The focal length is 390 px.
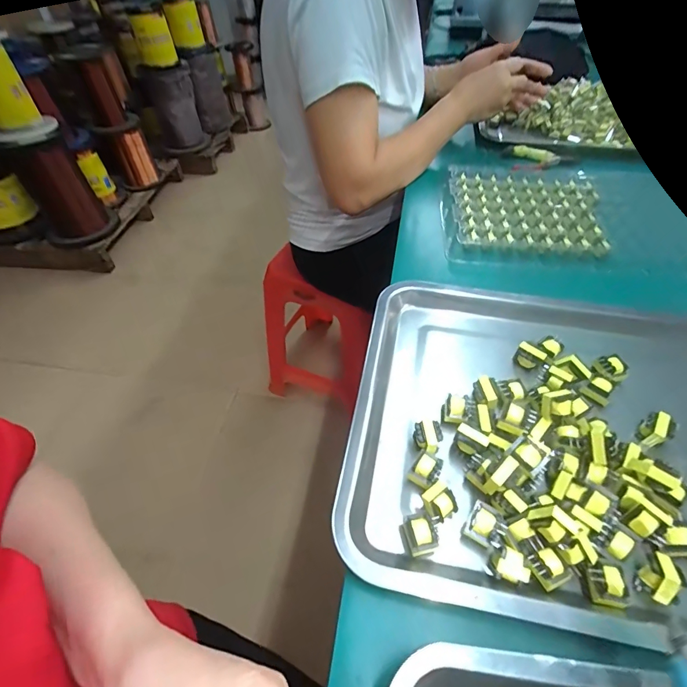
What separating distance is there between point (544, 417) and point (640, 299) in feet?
0.830

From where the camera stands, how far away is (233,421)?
1458 millimetres

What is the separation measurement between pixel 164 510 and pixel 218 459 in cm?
26.4

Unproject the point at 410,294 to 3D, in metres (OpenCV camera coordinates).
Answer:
(0.071, -0.052, 0.416)

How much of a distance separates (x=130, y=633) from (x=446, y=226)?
503 millimetres

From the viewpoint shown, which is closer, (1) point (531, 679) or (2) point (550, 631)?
(1) point (531, 679)

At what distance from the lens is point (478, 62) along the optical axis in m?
0.664

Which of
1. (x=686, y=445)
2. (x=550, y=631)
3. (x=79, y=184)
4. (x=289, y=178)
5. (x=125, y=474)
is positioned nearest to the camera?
(x=550, y=631)

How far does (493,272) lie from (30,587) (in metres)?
0.505

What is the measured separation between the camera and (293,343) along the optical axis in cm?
158.0

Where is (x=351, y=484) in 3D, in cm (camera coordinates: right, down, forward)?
(0.6, 10.6, 29.2)

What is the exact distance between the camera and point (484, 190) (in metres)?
0.562

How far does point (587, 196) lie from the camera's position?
1.818ft

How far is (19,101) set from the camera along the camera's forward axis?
6.026 feet

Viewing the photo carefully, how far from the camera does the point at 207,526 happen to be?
1.444 m

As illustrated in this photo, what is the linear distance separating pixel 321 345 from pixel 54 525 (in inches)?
49.91

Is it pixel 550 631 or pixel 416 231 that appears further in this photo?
pixel 416 231

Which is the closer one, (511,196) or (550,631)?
(550,631)

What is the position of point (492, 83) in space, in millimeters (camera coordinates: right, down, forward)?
(222, -390, 583)

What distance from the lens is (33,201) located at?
2212 mm

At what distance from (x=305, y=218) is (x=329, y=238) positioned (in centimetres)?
7.2

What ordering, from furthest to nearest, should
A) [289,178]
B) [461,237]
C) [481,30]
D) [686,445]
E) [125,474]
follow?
[125,474], [481,30], [289,178], [461,237], [686,445]

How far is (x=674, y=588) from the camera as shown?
0.785 ft
